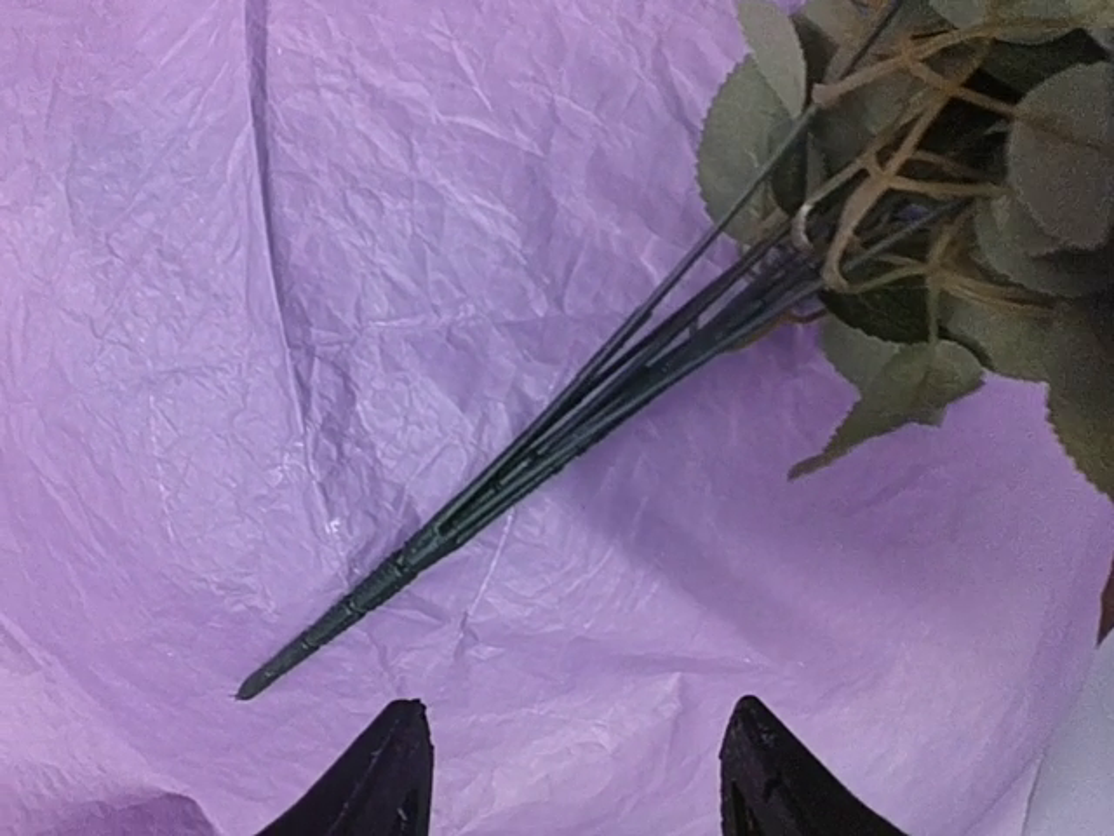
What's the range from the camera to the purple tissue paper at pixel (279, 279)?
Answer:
5.4 inches.
